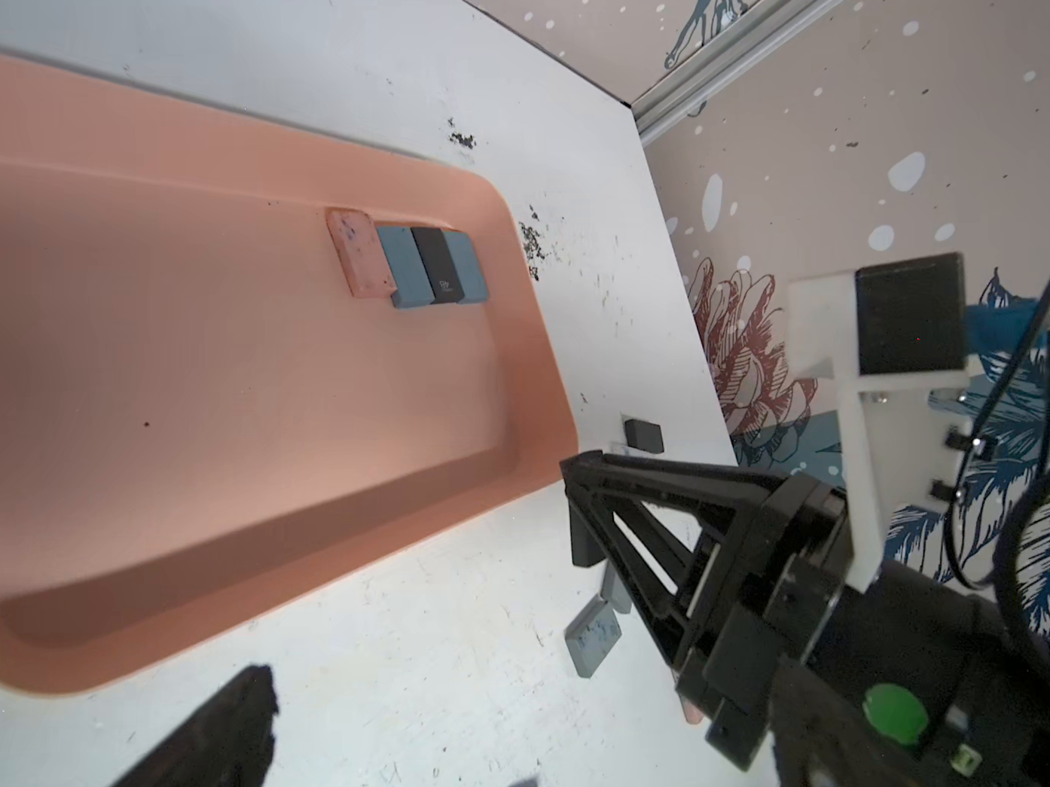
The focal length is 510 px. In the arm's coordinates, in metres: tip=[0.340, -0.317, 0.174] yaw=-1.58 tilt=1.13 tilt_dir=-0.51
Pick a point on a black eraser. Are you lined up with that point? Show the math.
Black eraser: pixel (645, 436)
Going straight down, the gripper lands at: (227, 676)
Offset right in the image ≈ 0.298 m
Offset up in the image ≈ 0.173 m
Image right, in the arm's axes = (cos(yaw), sin(yaw)) = (cos(-1.58), sin(-1.58)) = (-0.009, -1.000)
Image up, in the arm's axes = (-sin(yaw), cos(yaw)) = (1.000, -0.009)
Move = offset right × image right + offset up × image up = 0.298 × (-0.009, -1.000) + 0.173 × (1.000, -0.009) = (0.170, -0.300) m
Target = tip + move = (0.340, -0.317) + (0.170, -0.300) = (0.510, -0.617) m
Distance to move = √(0.170² + (-0.300)²) = 0.345 m
Lined up (within 0.02 m)? 0.345 ≥ 0.02, so no
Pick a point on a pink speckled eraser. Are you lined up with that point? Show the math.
Pink speckled eraser: pixel (353, 232)
Going straight down, the gripper lands at: (227, 676)
Offset right in the image ≈ 0.011 m
Offset up in the image ≈ 0.202 m
Image right, in the arm's axes = (cos(yaw), sin(yaw)) = (cos(-1.58), sin(-1.58)) = (-0.009, -1.000)
Image up, in the arm's axes = (-sin(yaw), cos(yaw)) = (1.000, -0.009)
Move = offset right × image right + offset up × image up = 0.011 × (-0.009, -1.000) + 0.202 × (1.000, -0.009) = (0.202, -0.013) m
Target = tip + move = (0.340, -0.317) + (0.202, -0.013) = (0.542, -0.330) m
Distance to move = √(0.202² + (-0.013)²) = 0.202 m
Lined up (within 0.02 m)? 0.202 ≥ 0.02, so no
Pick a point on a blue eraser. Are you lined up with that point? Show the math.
Blue eraser: pixel (413, 294)
Going straight down, the gripper lands at: (227, 676)
Offset right in the image ≈ 0.052 m
Offset up in the image ≈ 0.185 m
Image right, in the arm's axes = (cos(yaw), sin(yaw)) = (cos(-1.58), sin(-1.58)) = (-0.009, -1.000)
Image up, in the arm's axes = (-sin(yaw), cos(yaw)) = (1.000, -0.009)
Move = offset right × image right + offset up × image up = 0.052 × (-0.009, -1.000) + 0.185 × (1.000, -0.009) = (0.185, -0.054) m
Target = tip + move = (0.340, -0.317) + (0.185, -0.054) = (0.525, -0.371) m
Distance to move = √(0.185² + (-0.054)²) = 0.193 m
Lined up (within 0.02 m)? 0.193 ≥ 0.02, so no
